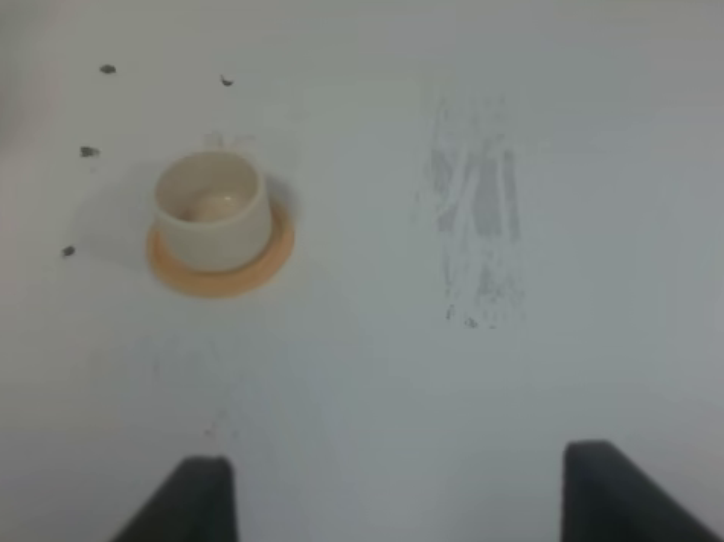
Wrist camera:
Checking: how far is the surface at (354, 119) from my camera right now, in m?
Roughly 0.53 meters
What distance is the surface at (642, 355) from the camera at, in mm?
Roughly 425 millimeters
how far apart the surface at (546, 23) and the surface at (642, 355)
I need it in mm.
Roughly 261 millimeters
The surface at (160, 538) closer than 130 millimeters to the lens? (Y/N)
Y
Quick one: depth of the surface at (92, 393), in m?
Roughly 0.41 meters
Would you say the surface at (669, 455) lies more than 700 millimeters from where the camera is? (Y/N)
N
